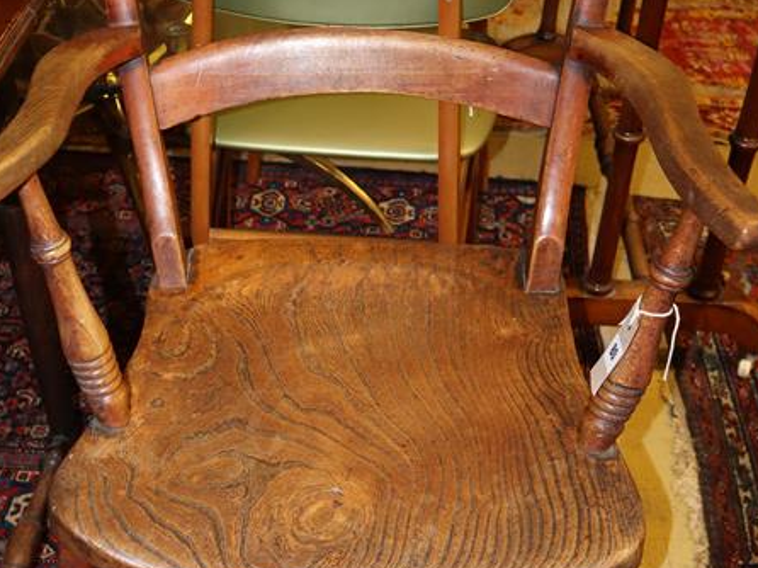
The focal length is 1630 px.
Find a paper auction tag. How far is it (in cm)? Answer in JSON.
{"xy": [616, 347], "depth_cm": 131.0}
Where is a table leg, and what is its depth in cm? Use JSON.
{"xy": [629, 123], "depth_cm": 182.2}
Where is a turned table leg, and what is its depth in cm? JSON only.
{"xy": [755, 102], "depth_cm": 181.0}
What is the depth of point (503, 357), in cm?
138.4
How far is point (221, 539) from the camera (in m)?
1.24
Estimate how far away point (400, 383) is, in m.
1.36
